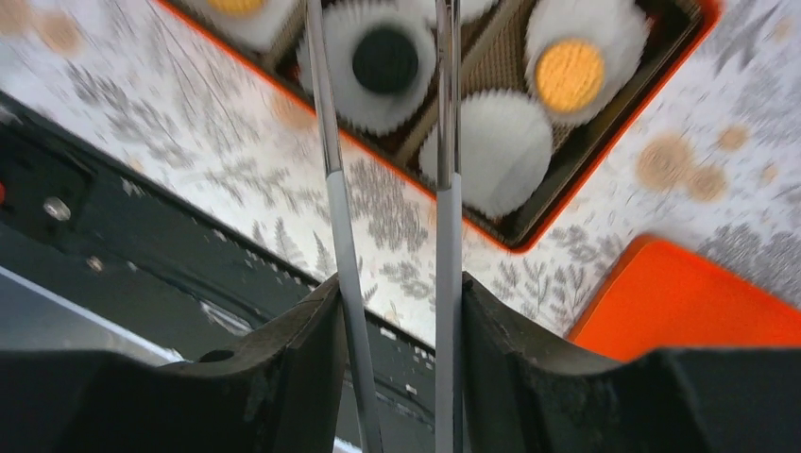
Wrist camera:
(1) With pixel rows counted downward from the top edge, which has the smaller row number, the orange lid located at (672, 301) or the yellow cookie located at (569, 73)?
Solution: the yellow cookie
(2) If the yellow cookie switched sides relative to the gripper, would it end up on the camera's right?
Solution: no
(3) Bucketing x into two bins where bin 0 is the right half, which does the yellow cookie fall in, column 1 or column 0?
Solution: column 0
